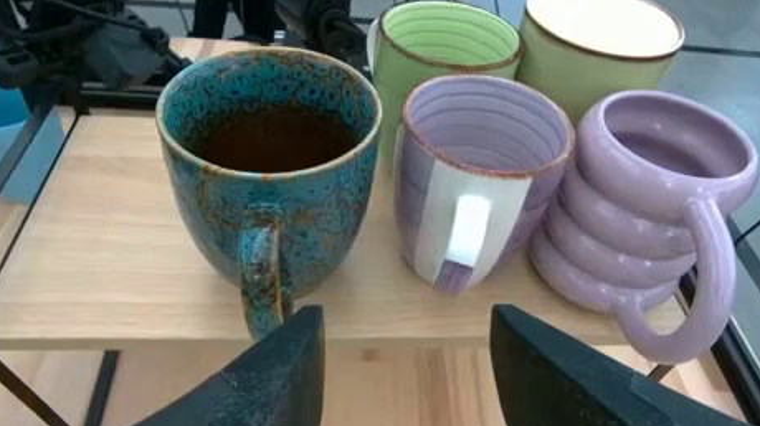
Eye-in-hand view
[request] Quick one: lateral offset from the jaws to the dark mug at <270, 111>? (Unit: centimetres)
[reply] I'd say 6.2 centimetres to the left.
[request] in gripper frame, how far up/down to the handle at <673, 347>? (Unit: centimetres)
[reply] You'd move 8.4 centimetres down.
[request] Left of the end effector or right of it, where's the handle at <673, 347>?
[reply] Right, no doubt.
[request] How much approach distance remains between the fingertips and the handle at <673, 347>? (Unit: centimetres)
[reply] The handle at <673, 347> is 12.2 centimetres ahead.
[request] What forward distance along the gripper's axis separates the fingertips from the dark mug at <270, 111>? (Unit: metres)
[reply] It's 0.186 metres.
